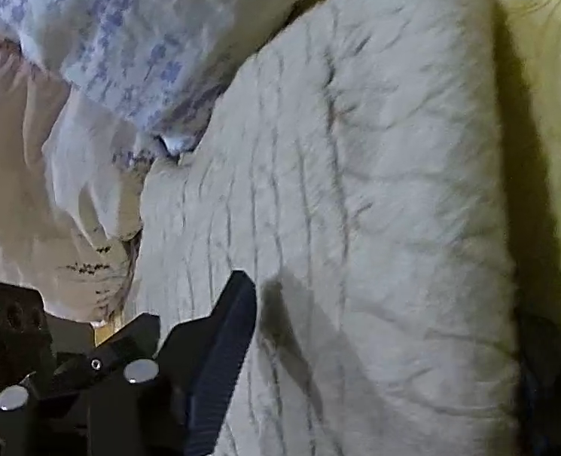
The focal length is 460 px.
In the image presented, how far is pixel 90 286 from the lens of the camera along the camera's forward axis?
523 mm

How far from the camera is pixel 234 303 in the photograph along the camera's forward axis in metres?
0.116

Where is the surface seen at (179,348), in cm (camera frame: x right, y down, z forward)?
(-2.2, 2.5, 9.3)

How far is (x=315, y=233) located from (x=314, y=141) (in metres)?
0.027

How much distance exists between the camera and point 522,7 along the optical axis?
0.356 ft

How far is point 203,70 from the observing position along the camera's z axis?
0.233 m

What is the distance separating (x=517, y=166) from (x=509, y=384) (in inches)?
2.39

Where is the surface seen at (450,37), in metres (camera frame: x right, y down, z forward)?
(0.040, -0.046, 0.099)

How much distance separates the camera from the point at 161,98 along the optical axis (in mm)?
254

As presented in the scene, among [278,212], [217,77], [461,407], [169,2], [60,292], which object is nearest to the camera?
[461,407]

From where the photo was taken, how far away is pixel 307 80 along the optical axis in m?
0.139

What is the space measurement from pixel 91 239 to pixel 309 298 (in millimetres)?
369

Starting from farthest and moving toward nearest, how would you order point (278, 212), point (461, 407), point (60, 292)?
point (60, 292)
point (278, 212)
point (461, 407)

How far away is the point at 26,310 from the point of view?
281 millimetres

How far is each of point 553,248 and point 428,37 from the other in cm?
6.2

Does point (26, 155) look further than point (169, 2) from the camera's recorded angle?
Yes

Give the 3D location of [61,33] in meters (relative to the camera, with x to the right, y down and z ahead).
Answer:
(-0.126, -0.101, 0.219)

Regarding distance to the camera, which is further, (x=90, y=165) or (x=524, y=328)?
(x=90, y=165)

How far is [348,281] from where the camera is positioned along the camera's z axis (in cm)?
11.1

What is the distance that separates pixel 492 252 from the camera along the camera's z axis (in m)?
0.087

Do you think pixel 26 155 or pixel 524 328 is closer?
pixel 524 328

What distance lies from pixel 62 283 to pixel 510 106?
1.685 feet

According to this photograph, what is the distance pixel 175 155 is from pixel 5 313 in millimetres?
165
